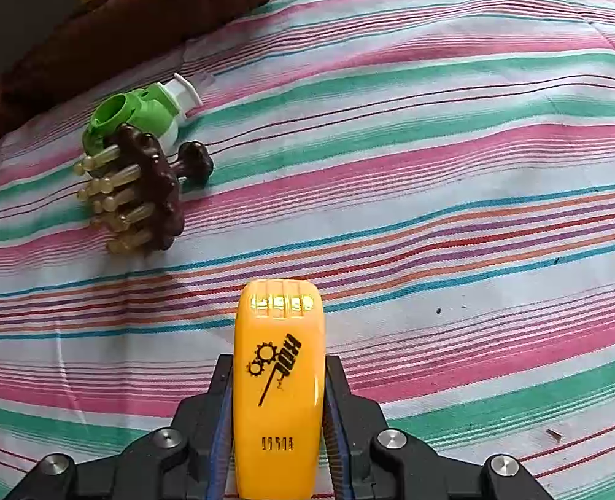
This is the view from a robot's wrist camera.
Is the green-and-white toy at 139,114 at a shallower depth than the brown spiked massager at 145,194? Answer yes or no.

no

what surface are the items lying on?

A multicoloured striped cloth

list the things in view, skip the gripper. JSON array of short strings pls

["brown spiked massager", "green and white plastic item", "striped cloth", "dark brown fabric-like item"]

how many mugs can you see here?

There are no mugs in view.

